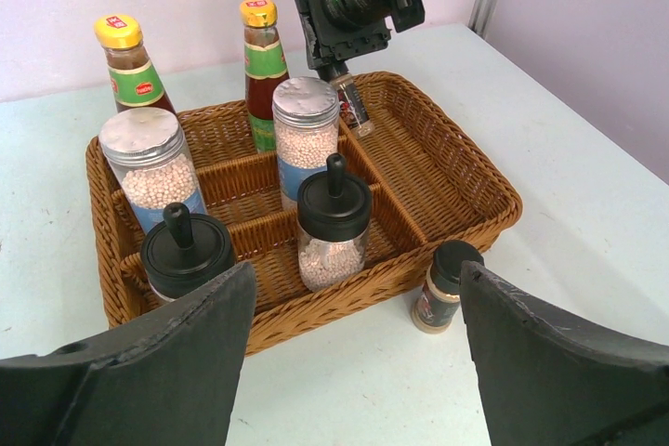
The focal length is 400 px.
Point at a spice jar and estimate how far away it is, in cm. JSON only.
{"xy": [141, 135], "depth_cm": 29.7}
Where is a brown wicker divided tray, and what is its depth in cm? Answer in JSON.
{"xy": [445, 197], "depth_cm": 48.5}
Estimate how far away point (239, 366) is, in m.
0.128
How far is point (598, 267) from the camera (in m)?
0.453
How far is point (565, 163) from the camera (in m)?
0.561
